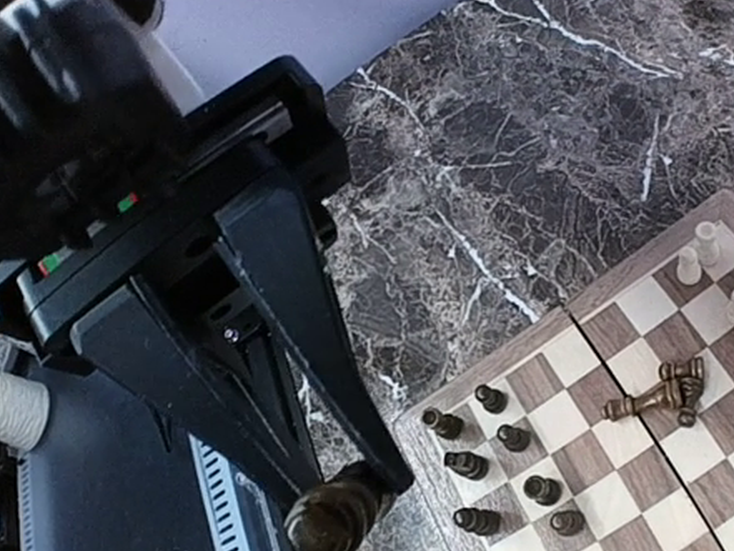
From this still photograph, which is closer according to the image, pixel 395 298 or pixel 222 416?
pixel 222 416

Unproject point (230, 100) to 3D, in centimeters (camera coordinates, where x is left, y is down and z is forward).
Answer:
(3.3, -4.2, 13.0)

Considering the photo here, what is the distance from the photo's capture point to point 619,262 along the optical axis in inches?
14.93

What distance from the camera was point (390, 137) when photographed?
564mm

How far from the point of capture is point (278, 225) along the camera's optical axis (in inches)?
4.83

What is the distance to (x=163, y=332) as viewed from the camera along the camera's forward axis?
118mm

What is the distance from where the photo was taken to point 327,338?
0.411ft

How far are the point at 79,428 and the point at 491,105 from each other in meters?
0.60

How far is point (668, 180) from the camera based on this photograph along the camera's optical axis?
0.39 metres

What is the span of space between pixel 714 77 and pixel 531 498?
1.218 feet

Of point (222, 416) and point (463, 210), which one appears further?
point (463, 210)

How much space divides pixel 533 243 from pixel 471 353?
97 mm

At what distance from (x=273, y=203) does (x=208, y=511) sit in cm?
43.2

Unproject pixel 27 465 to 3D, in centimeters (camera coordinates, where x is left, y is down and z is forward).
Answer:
(48.4, 25.6, 67.9)

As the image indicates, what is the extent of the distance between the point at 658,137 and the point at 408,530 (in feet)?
1.17

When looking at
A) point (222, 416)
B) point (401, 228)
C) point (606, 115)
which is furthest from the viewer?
point (401, 228)

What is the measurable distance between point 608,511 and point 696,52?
389mm

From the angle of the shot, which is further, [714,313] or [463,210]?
[463,210]

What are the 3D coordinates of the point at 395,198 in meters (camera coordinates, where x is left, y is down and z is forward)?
(-0.026, -0.070, 0.521)

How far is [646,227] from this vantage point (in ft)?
1.24

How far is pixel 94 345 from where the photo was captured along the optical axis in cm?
11.6

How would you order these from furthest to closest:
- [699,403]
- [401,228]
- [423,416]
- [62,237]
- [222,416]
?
1. [401,228]
2. [423,416]
3. [699,403]
4. [222,416]
5. [62,237]

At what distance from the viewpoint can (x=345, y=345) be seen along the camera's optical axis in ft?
0.42
